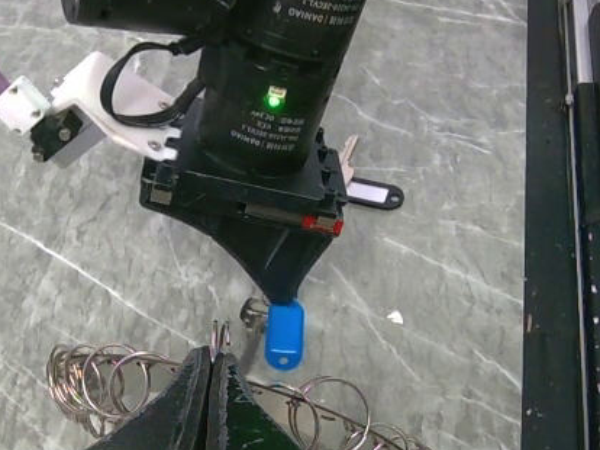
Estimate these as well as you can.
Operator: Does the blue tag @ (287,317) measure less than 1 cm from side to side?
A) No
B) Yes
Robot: A
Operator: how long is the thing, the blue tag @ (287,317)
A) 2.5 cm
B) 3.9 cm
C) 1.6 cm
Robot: B
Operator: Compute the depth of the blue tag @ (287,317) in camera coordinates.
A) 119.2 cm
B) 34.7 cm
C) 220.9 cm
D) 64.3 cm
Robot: B
